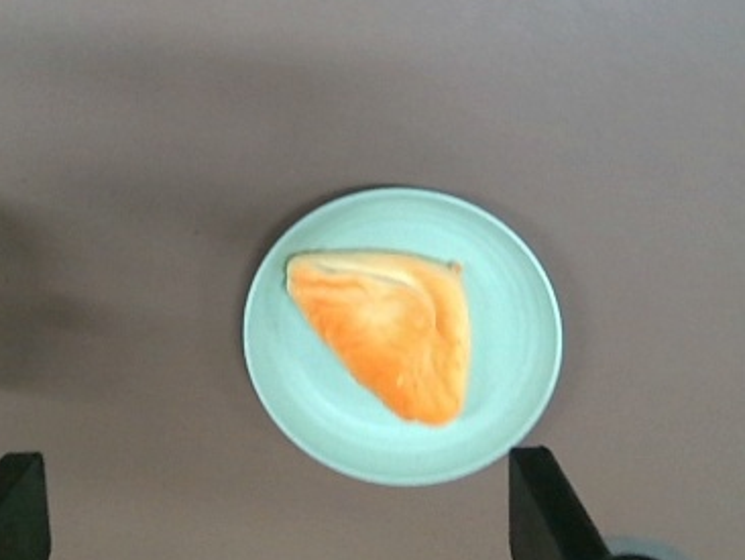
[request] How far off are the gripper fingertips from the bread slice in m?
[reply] The gap is 0.320 meters.
